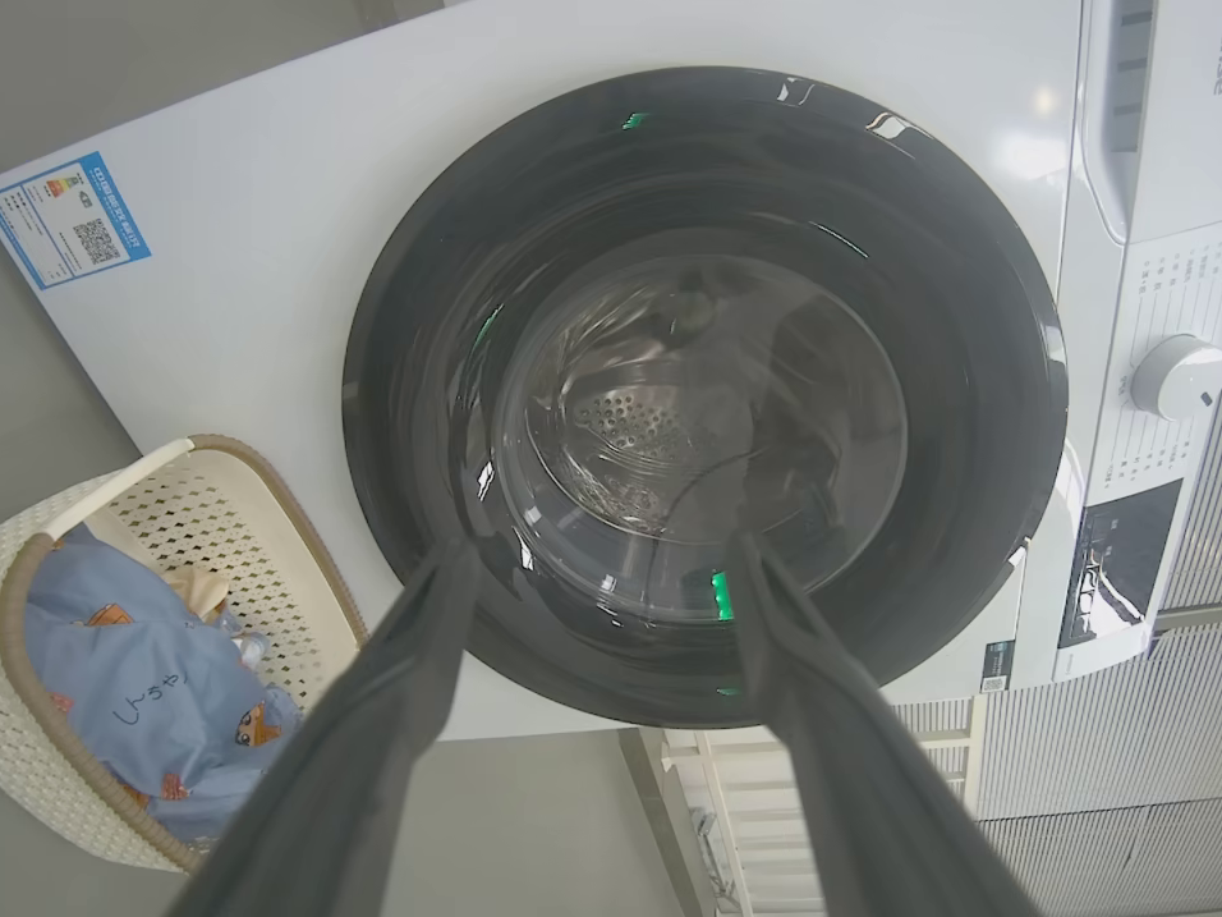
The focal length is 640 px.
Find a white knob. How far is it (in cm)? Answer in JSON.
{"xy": [1175, 376], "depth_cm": 38.5}
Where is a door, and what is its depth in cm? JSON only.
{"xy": [950, 317], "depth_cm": 36.4}
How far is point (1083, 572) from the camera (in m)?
0.477
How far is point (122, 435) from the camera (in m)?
0.495
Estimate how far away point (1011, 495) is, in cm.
40.1
